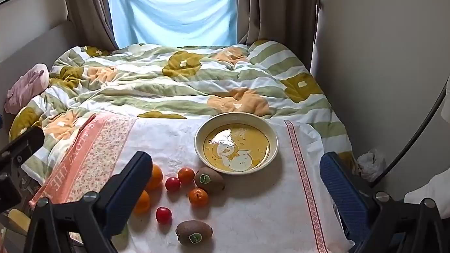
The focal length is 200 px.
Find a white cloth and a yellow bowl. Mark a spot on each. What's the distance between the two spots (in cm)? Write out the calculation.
White cloth: at (262, 219), depth ≈ 32.9 cm
Yellow bowl: at (223, 119), depth ≈ 53.6 cm
Offset across the image ≈ 19.4 cm
Depth offset = 53.6 − 32.9 = 20.7 cm
Distance = √(offset across the image² + depth offset²) = √(19.4² + 20.7²) = 28.4 cm
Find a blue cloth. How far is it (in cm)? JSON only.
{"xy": [181, 11], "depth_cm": 152.4}
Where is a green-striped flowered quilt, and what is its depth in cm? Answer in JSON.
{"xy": [262, 79], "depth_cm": 102.1}
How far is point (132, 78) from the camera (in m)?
1.08
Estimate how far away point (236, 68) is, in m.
1.15
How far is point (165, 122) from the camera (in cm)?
55.4
